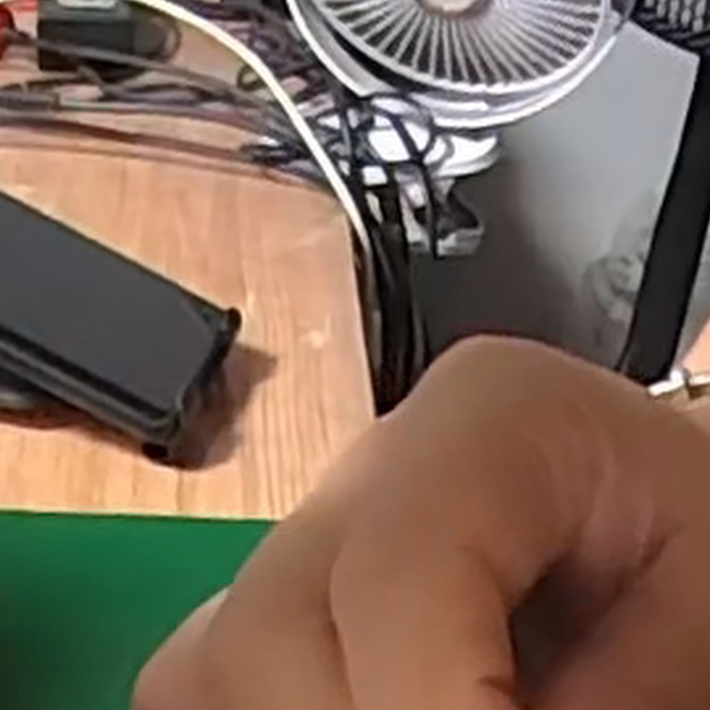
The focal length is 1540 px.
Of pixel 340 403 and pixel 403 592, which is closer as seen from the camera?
pixel 403 592

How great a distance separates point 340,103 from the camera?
2.320 feet

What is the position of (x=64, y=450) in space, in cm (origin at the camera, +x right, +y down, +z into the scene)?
(-9.3, 3.1, 49.4)

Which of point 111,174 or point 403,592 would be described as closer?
point 403,592

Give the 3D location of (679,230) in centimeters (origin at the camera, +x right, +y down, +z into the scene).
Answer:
(27.6, -10.6, 130.9)

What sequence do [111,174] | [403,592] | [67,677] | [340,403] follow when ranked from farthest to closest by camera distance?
[111,174], [340,403], [67,677], [403,592]

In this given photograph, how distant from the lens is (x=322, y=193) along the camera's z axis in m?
0.664

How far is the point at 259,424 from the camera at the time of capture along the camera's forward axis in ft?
1.709

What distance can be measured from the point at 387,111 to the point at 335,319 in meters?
0.156

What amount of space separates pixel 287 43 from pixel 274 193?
161mm

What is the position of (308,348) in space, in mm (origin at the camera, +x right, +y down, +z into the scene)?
(-17, -2, 565)

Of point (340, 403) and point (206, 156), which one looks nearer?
point (340, 403)

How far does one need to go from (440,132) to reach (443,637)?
55.5 cm

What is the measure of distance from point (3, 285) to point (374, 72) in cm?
26.5

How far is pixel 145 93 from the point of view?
72.5 centimetres

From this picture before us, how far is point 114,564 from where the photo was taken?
0.447 meters

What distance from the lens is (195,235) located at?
631 millimetres

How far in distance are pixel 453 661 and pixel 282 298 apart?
17.52 inches

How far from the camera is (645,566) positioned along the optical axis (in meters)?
0.190

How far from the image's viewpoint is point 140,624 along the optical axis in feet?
1.400

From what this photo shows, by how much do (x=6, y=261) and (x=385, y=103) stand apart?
236 mm

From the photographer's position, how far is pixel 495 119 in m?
0.698

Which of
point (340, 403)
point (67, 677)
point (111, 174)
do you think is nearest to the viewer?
point (67, 677)
